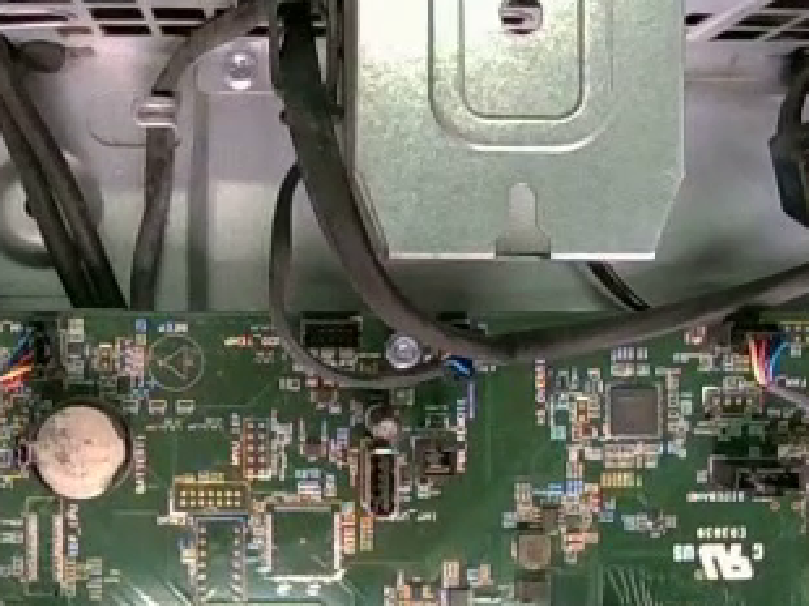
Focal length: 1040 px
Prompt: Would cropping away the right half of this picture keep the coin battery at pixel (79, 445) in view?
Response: yes

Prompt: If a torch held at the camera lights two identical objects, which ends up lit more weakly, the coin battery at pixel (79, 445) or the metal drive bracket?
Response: the coin battery

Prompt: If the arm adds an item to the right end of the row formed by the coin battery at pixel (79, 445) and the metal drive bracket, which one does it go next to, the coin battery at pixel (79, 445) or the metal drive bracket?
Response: the metal drive bracket

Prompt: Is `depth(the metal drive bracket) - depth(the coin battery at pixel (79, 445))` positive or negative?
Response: negative

